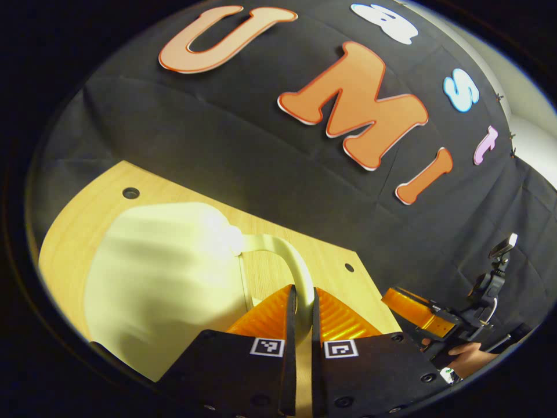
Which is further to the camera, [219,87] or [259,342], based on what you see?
[219,87]

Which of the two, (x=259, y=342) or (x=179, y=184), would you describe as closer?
(x=259, y=342)

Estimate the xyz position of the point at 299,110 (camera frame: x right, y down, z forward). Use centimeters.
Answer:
(4.6, -30.0, 43.2)

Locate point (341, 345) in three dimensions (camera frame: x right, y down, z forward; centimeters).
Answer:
(2.4, 6.6, 5.6)

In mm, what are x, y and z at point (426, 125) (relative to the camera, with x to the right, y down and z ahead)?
(450, -310, 388)

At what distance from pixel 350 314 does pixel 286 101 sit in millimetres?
519

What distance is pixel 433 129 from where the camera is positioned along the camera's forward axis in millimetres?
380

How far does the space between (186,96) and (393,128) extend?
61.7 cm

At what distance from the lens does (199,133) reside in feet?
1.458

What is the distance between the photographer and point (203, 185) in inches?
20.34

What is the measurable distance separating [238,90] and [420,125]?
0.554m

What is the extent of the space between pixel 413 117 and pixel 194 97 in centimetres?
65.7

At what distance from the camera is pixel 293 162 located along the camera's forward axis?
1.699 feet

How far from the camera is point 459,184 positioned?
1.325ft

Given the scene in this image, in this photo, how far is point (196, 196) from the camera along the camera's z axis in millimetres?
522

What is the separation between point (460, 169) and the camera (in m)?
0.380

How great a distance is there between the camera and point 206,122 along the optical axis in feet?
1.418

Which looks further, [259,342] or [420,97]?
[420,97]

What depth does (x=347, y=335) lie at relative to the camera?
0.068 m

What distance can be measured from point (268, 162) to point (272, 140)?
0.070 metres

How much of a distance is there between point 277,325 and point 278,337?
1.1 centimetres
